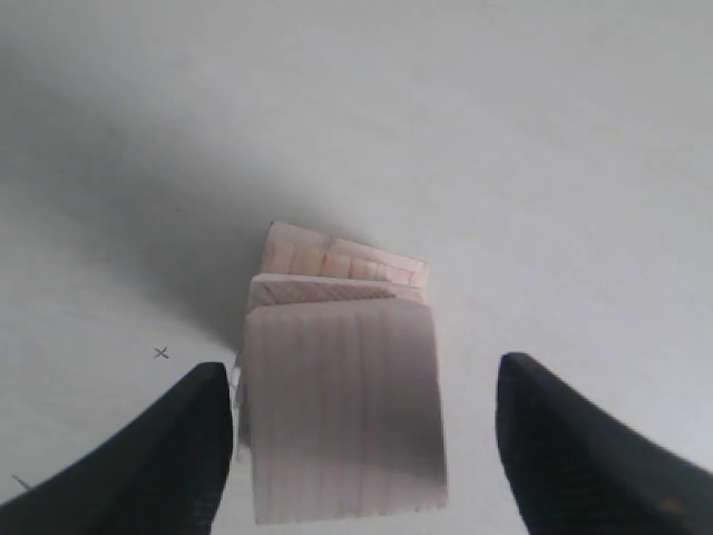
**Question:** What is the depth value of point x=509, y=103?
1) 35 centimetres
2) 53 centimetres
**Answer:** 1

**Question:** What is the depth value of point x=125, y=435?
1) 9 centimetres
2) 5 centimetres
3) 3 centimetres
**Answer:** 1

**Question:** What is the depth value of point x=208, y=506?
1) 6 centimetres
2) 4 centimetres
3) 10 centimetres
**Answer:** 3

**Question:** What is the depth value of point x=640, y=280?
1) 35 centimetres
2) 59 centimetres
3) 98 centimetres
**Answer:** 1

**Question:** What is the depth value of point x=193, y=324?
1) 33 centimetres
2) 46 centimetres
**Answer:** 1

